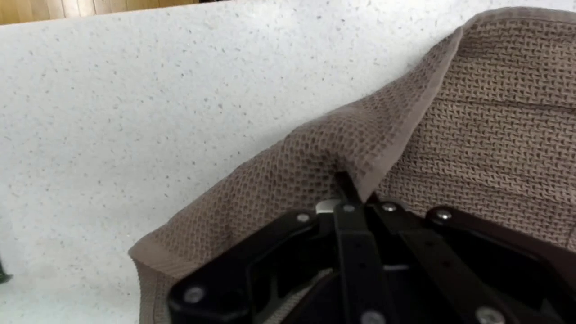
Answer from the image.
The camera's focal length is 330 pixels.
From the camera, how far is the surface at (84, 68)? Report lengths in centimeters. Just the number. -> 25.8
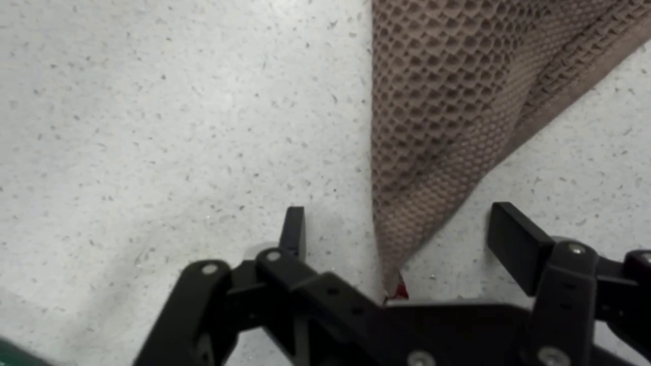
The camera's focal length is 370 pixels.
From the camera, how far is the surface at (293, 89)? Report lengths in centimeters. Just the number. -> 16.3
